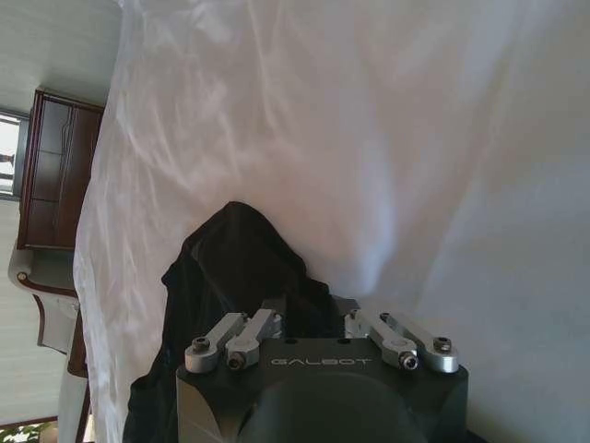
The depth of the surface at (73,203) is 267 cm.
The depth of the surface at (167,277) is 46 cm.
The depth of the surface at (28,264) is 252 cm.
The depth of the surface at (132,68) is 80 cm.
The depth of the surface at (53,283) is 260 cm.
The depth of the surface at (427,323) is 18 cm.
